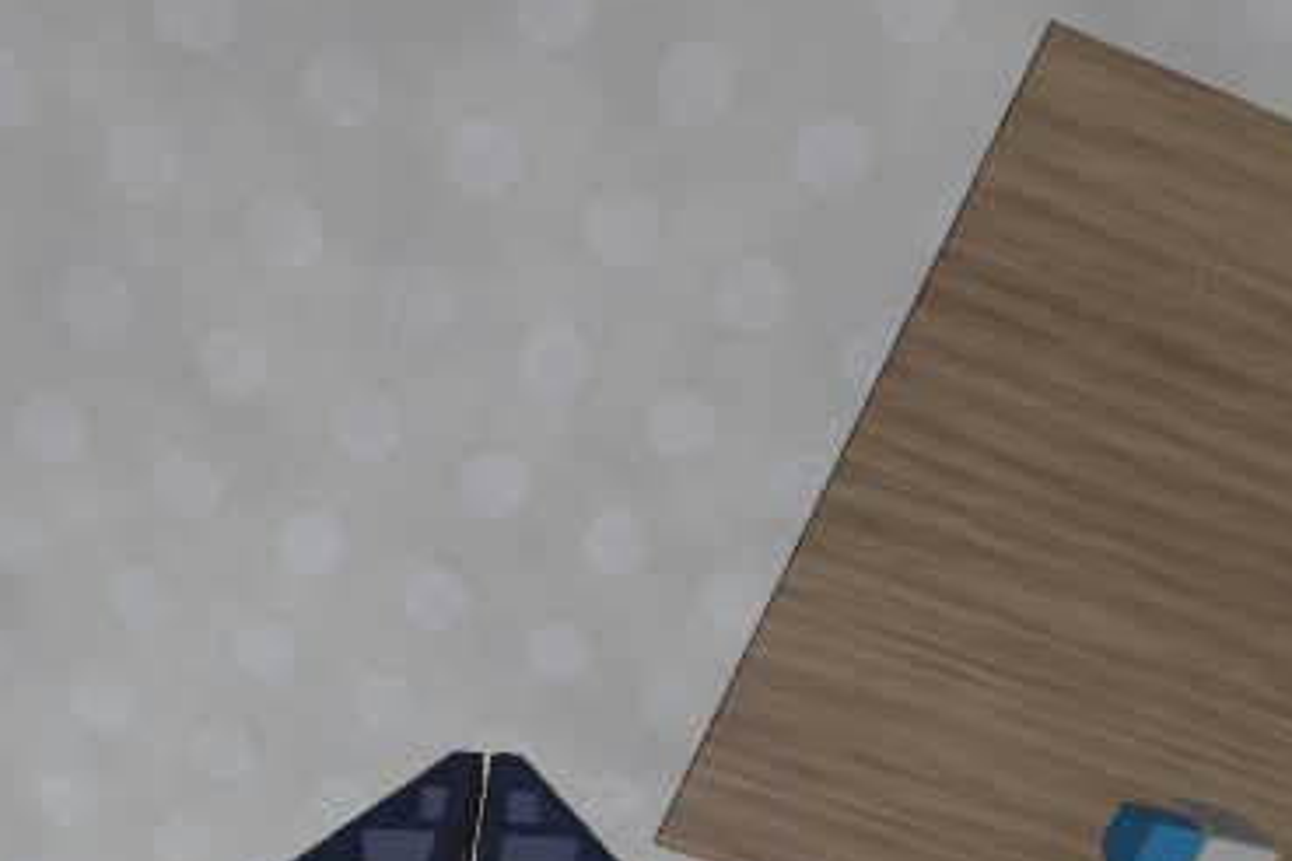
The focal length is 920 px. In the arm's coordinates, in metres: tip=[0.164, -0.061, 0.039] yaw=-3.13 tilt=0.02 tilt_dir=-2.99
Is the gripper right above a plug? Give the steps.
Plug: pixel (1188, 855)
Going straight down, the gripper lands at: (523, 475)
Gap right in the picture ~ 0.194 m
Gap up in the picture ~ -0.104 m
Picture right, in the arm's axes = (cos(yaw), sin(yaw)) = (cos(-3.13), sin(-3.13)) = (-1.000, -0.012)
Picture up, in the arm's axes = (-sin(yaw), cos(yaw)) = (0.012, -1.000)
Move = gap right * picture right + gap up * picture up = 0.194 * (-1.000, -0.012) + (-0.104) * (0.012, -1.000) = (-0.195, 0.102) m
New position = tip + move = (0.164, -0.061) + (-0.195, 0.102) = (-0.031, 0.041) m
Length of the move = sqrt((-0.195)**2 + 0.102**2) = 0.220 m
Lined up (within 0.02 m)? 0.220 >= 0.02, so no
